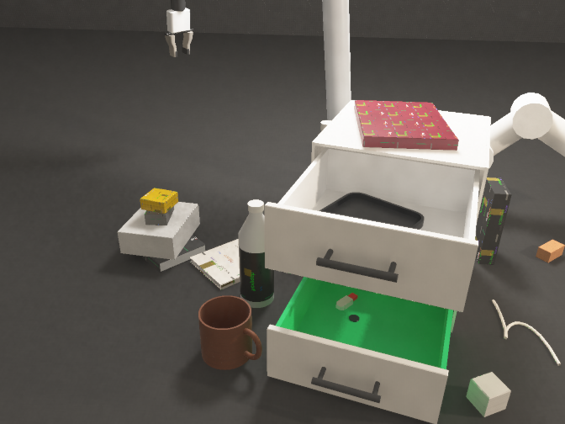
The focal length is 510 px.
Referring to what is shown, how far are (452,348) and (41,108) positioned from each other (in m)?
1.946

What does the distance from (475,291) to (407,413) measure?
395mm

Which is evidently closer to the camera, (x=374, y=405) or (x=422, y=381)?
(x=422, y=381)

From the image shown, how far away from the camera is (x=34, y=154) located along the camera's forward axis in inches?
67.78

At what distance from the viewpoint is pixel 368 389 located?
0.790 meters

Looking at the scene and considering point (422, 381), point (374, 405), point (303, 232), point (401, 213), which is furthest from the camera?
point (401, 213)

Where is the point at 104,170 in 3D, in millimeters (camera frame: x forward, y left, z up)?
(1614, 560, 131)

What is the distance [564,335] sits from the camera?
0.960 meters

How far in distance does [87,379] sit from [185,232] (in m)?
0.409

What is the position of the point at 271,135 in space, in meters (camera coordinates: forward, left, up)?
(1.913, 0.039, 0.287)

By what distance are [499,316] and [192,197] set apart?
2.837ft

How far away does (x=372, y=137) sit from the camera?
864 millimetres

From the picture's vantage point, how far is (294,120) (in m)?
2.074

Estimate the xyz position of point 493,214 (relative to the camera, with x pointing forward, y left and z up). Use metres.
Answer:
(1.108, -0.466, -0.006)

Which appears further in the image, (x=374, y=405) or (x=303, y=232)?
(x=374, y=405)

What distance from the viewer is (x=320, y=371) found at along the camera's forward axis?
0.795 m

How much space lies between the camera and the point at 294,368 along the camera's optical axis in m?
0.827

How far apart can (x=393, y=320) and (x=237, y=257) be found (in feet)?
1.259

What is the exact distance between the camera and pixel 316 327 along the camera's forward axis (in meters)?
0.964

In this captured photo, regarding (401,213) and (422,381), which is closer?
(422,381)

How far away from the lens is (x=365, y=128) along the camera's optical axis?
90.1 cm

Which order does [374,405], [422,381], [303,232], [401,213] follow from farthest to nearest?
[401,213] → [374,405] → [422,381] → [303,232]

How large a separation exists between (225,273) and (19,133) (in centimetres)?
123.0
